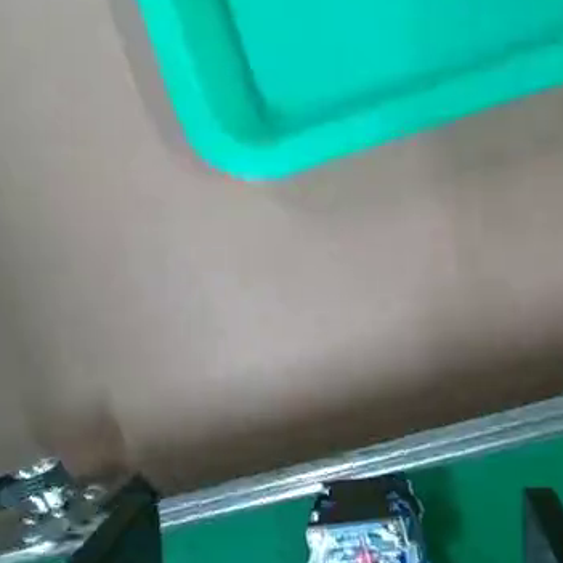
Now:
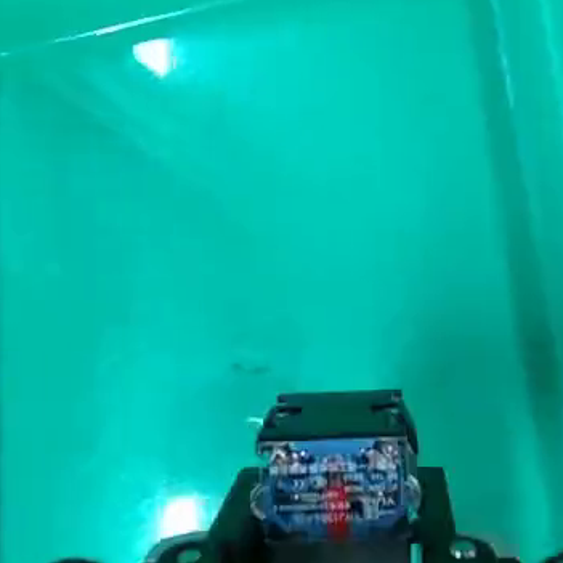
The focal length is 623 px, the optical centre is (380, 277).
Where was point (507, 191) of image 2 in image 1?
out of view
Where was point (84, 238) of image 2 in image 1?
out of view
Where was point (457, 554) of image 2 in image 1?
on the gripper
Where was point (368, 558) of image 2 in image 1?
moved
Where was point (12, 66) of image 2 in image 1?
out of view
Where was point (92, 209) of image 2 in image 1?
out of view
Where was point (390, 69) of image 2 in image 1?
out of view
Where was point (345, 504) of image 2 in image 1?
moved
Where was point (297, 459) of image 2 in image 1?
moved
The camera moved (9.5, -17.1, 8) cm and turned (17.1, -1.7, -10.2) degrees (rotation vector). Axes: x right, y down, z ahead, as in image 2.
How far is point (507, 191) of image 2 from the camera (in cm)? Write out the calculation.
Match in image 1: out of view, so can't triangulate
Estimated depth: about 21.7 cm
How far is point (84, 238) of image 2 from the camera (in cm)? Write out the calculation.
Match in image 1: out of view, so can't triangulate
Estimated depth: about 24.4 cm
